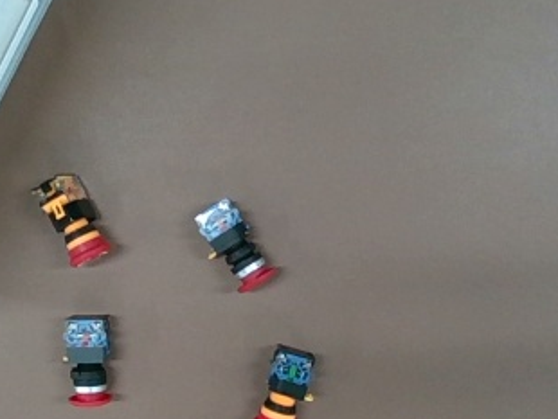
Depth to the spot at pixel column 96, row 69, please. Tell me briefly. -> It's about 60.6 centimeters away.
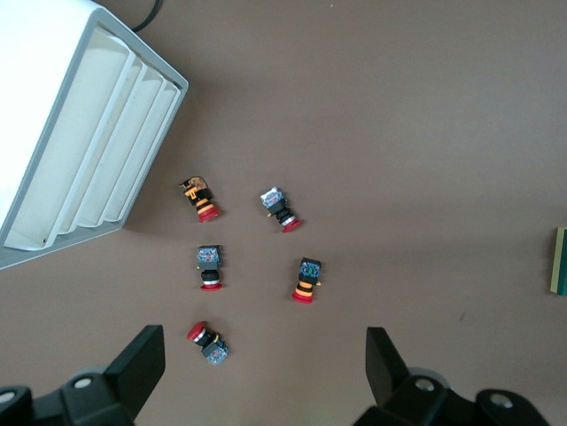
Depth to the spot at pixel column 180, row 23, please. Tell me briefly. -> It's about 57.9 centimeters away.
